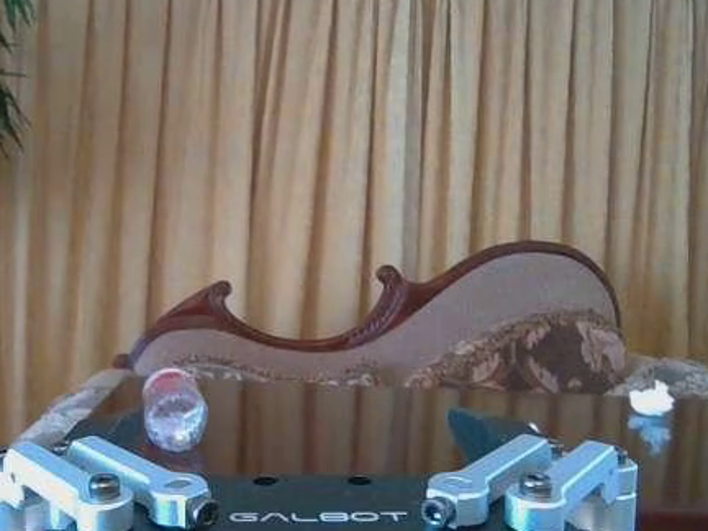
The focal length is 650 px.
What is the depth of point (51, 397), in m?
2.606
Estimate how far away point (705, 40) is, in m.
2.774
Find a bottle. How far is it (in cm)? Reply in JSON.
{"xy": [172, 402], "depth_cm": 66.2}
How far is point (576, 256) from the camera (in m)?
2.149
